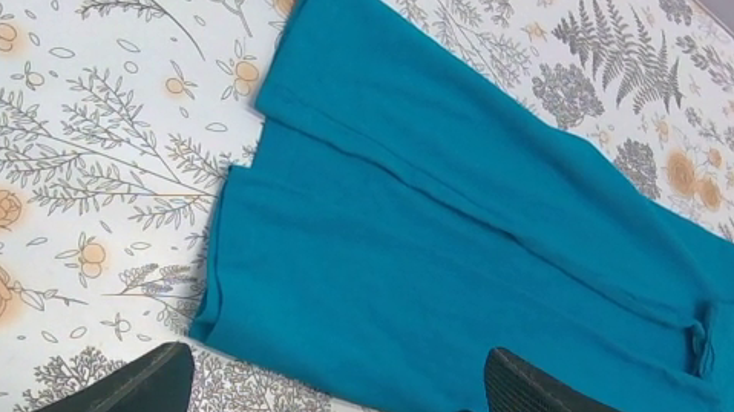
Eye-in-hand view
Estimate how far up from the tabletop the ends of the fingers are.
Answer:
16.2 cm.
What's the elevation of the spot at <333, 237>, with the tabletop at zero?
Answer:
0.0 cm.
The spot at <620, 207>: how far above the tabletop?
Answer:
1.6 cm.
